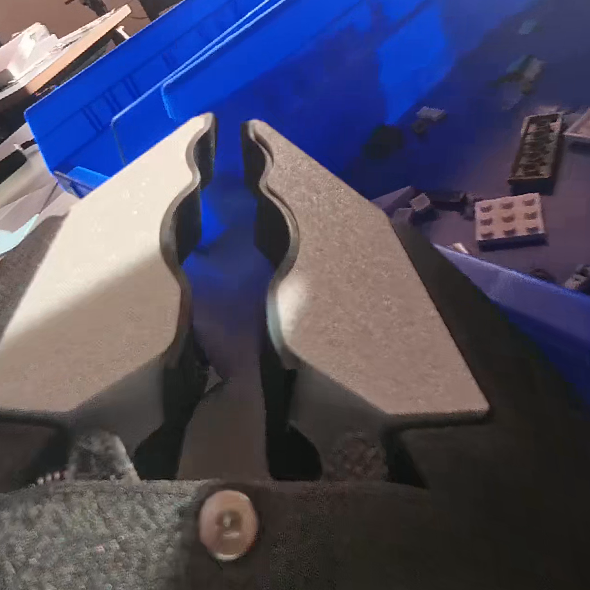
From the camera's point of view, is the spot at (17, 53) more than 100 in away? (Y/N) N
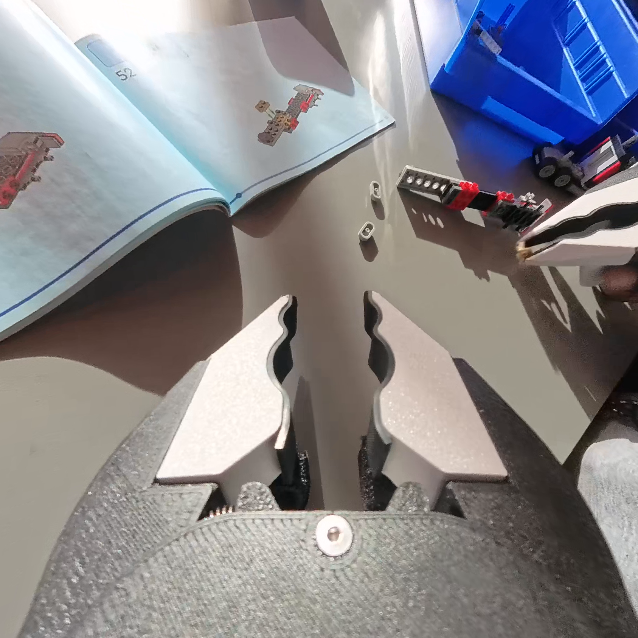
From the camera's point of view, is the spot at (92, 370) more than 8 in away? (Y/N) N
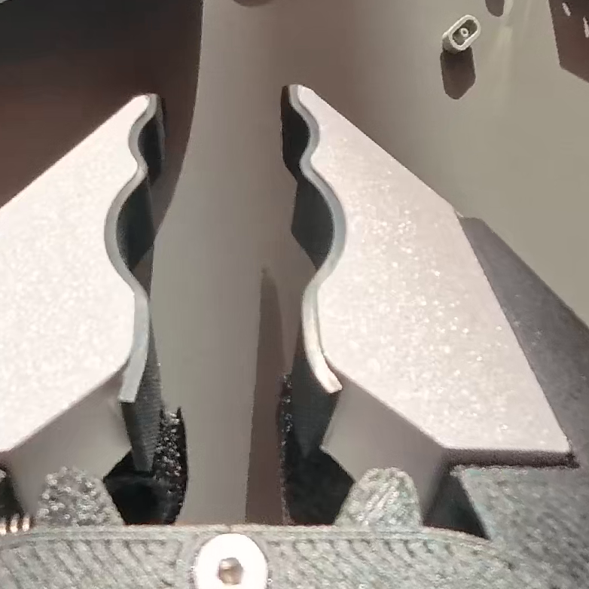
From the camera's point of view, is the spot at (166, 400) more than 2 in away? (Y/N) Y
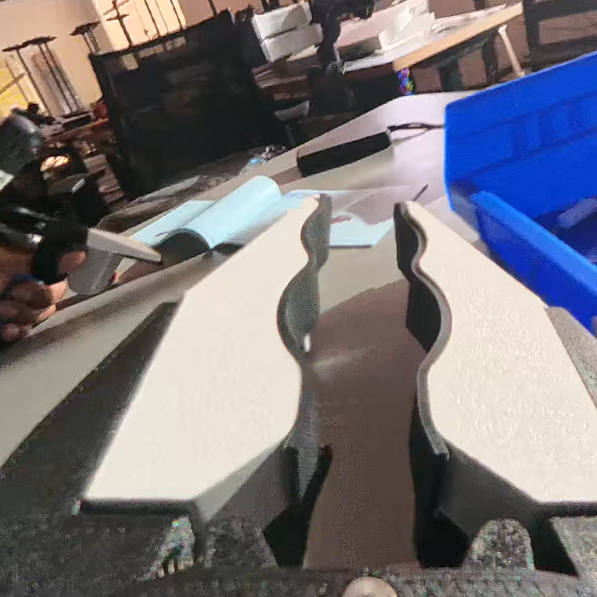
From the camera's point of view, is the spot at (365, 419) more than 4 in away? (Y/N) Y
